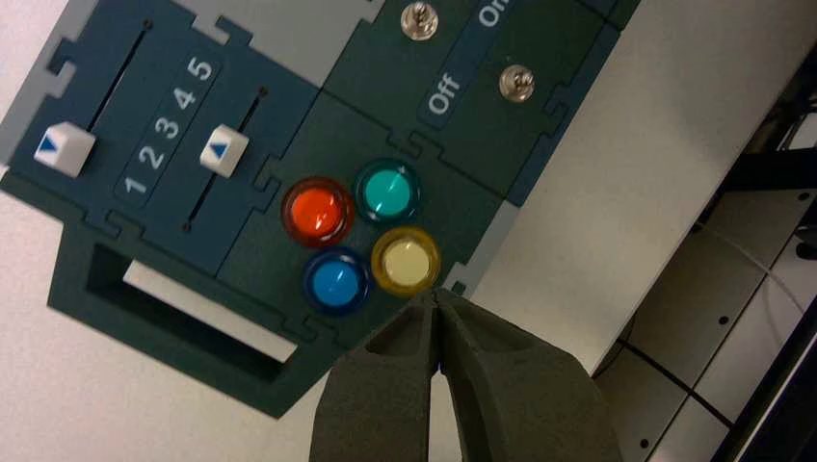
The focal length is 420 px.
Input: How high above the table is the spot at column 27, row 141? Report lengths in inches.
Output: It's 3.5 inches up.
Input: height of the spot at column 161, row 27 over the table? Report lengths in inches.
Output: It's 3.4 inches up.
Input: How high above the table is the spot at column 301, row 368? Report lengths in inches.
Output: Its height is 3.4 inches.
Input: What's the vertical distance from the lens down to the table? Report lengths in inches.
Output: The camera is at 11.2 inches.
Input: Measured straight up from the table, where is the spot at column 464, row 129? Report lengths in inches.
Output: It's 3.4 inches up.
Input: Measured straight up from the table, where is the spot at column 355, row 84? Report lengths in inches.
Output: Its height is 3.4 inches.
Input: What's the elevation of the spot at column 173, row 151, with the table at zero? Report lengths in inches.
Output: Its height is 3.4 inches.
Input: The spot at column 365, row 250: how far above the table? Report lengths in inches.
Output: Its height is 3.4 inches.
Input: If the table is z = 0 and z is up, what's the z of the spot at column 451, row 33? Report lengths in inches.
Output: Its height is 3.3 inches.
